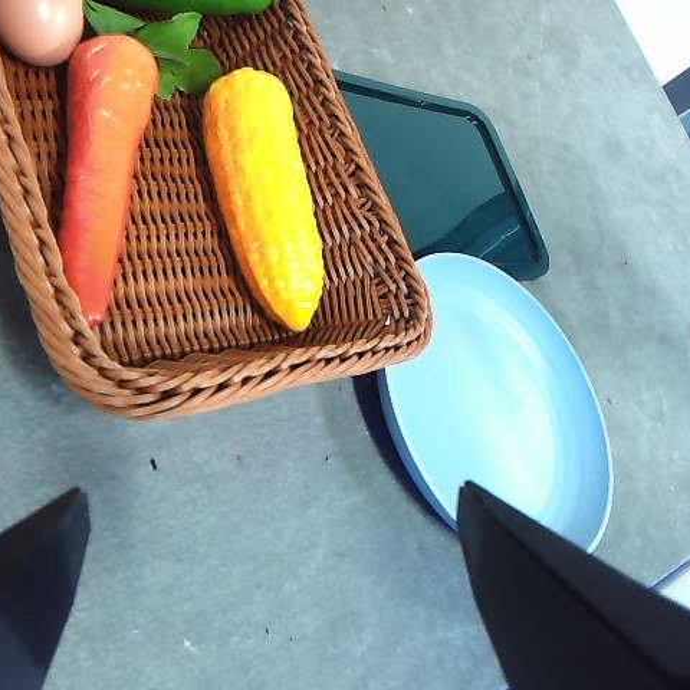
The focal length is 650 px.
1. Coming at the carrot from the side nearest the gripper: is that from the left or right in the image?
right
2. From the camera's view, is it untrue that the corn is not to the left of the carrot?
no
